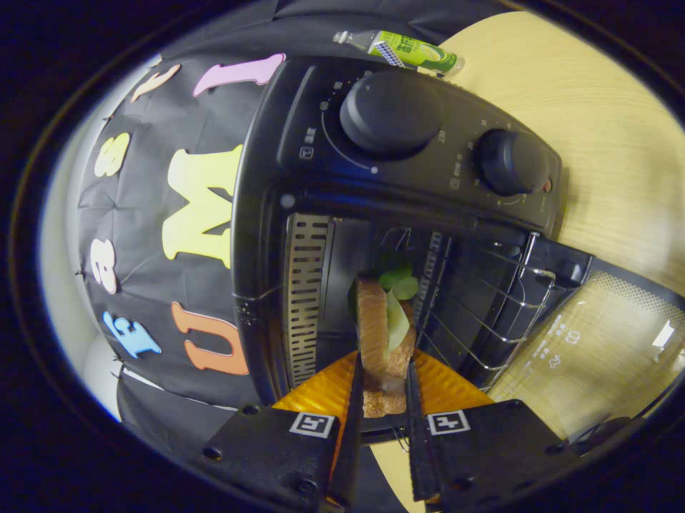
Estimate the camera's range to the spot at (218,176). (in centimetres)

50.5 centimetres

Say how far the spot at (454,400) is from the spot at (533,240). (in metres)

0.114 metres

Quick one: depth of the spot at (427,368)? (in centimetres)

10.4 centimetres

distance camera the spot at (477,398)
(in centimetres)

6.5 centimetres

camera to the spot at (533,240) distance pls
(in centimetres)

10.3 centimetres

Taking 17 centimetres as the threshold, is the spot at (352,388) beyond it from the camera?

No

